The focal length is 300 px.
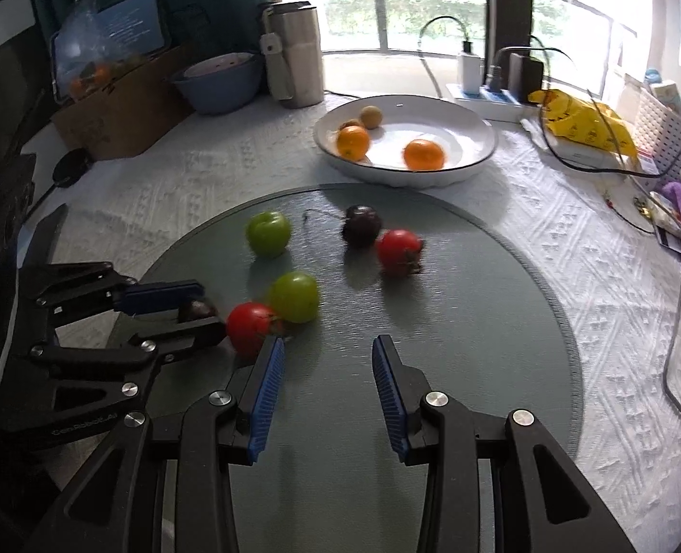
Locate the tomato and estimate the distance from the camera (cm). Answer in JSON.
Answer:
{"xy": [250, 326], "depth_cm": 14.2}

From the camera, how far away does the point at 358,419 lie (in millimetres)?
132

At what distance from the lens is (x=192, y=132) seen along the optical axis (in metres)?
0.371

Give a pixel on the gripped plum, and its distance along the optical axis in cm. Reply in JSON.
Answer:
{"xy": [197, 309], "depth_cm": 15.5}

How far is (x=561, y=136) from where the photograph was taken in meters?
0.237

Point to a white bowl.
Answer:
[475, 154]

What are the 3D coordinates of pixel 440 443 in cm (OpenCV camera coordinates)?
(2.6, 4.2, 6.3)

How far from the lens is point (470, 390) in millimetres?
133

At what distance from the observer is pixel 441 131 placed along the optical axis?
0.934 feet

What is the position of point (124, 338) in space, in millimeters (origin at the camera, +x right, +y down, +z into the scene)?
(-156, 47, 170)

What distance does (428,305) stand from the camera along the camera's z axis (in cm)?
16.7

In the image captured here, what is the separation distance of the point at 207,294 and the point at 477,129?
294 millimetres

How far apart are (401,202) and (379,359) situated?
5.94 inches

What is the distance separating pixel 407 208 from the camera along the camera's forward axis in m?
0.219

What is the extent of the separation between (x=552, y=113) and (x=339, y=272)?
1.025 feet

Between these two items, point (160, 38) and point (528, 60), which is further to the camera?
point (160, 38)

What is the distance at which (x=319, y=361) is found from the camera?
0.153 meters

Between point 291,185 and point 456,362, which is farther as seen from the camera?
point 291,185

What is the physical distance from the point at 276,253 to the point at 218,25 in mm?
518

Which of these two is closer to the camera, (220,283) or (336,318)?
(336,318)
